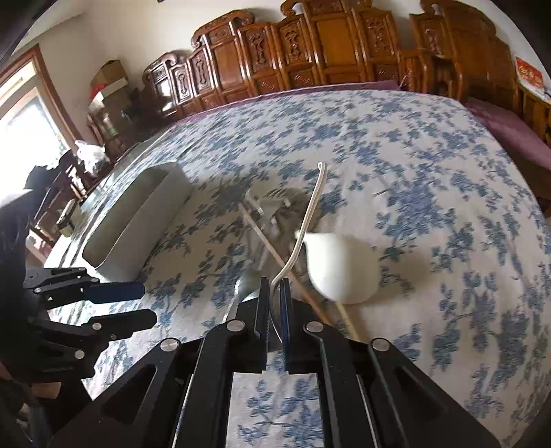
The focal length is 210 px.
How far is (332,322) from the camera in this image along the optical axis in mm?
142

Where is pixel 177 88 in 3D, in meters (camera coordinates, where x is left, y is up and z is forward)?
(0.783, 1.163, 1.286)

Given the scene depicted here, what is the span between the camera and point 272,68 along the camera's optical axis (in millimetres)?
986

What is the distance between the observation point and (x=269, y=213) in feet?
0.764

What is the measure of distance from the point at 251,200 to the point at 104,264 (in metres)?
0.200

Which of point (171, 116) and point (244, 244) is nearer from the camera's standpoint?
point (244, 244)

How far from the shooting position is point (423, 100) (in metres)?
0.346

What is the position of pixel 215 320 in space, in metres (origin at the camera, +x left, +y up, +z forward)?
(0.052, -0.077, 0.170)

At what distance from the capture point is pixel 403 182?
0.676 feet

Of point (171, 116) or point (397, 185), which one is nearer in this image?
point (397, 185)

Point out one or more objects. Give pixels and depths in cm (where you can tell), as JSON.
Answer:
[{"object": "tray", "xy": [138, 221], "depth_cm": 23.2}, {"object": "white ladle-like spoon", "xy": [341, 269], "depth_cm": 14.3}, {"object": "white plastic fork", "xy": [312, 210]}]

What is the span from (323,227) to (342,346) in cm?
14.4

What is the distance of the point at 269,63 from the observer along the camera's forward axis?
97.0 centimetres

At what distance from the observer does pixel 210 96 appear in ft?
4.091

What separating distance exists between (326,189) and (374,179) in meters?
0.059

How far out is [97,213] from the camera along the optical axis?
0.456 meters

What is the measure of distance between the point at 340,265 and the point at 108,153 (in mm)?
1997

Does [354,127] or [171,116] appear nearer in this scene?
[354,127]
